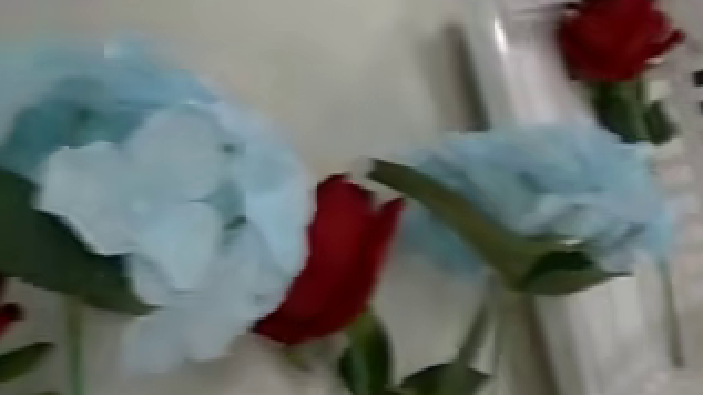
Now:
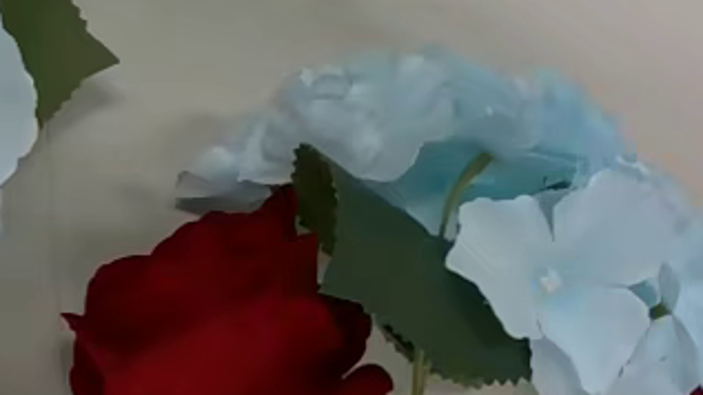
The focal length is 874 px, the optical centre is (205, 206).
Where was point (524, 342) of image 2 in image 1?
[115, 258]
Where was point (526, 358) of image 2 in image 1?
[119, 270]
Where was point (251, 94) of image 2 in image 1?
out of view
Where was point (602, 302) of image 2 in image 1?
[180, 216]
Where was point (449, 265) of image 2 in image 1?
[38, 205]
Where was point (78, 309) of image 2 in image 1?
out of view
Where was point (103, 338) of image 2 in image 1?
out of view
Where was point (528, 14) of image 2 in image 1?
out of view
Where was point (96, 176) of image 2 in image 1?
out of view
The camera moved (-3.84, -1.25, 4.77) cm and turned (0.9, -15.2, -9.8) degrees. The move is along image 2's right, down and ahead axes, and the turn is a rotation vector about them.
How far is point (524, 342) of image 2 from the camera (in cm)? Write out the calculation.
In image 1: (115, 258)
Lens distortion: small
With the camera's turn undone = (115, 258) rotated by (-0.9, 15.2, 9.8) degrees = (338, 276)
Parallax in x = 338 - 524 = -186 px
Pixels from centre = 338 - 205 = 133 px
Depth = (focal length * move right - pixels from centre * move ahead) / parallax = (874 * (-3.84) - 133 * 4.77) / (-186) = (-3356.16 - 634.41) / (-186) = -3990.57 / (-186) = 21.5 cm
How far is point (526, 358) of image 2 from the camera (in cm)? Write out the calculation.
In image 1: (119, 270)
Lens distortion: small
With the camera's turn undone = (119, 270) rotated by (-0.9, 15.2, 9.8) degrees = (340, 289)
Parallax in x = 340 - 526 = -186 px
Pixels from centre = 340 - 205 = 135 px
Depth = (focal length * move right - pixels from centre * move ahead) / parallax = (874 * (-3.84) - 135 * 4.77) / (-186) = (-3356.16 - 643.95) / (-186) = -4000.11 / (-186) = 21.5 cm
